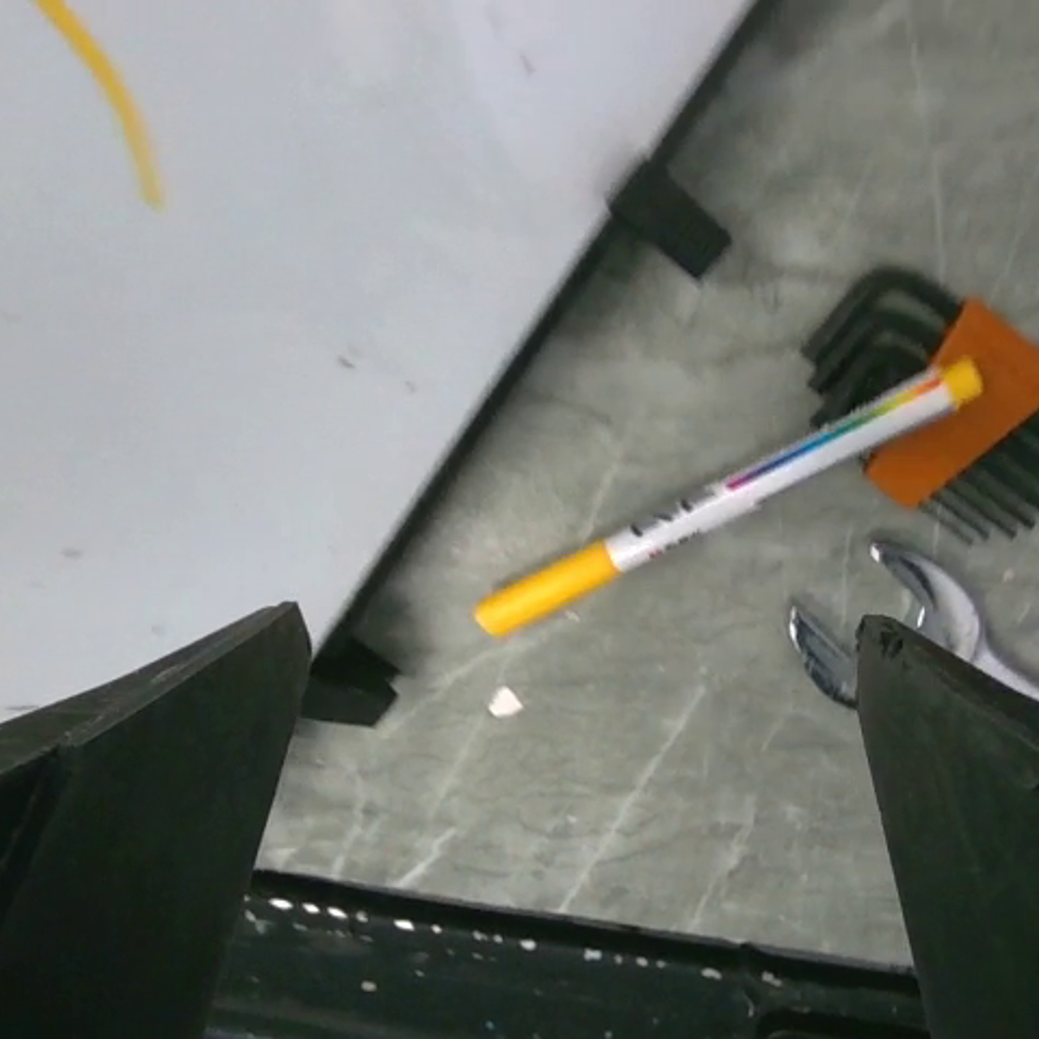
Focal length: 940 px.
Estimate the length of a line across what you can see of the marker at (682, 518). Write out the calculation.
True size ≈ 14.3 cm
Endpoints: (479, 620), (976, 372)
Size in the image = √((976 − 479)² + (620 − 372)²) = 555 px
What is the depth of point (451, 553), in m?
0.265
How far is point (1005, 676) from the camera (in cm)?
25.3
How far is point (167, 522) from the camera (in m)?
0.211
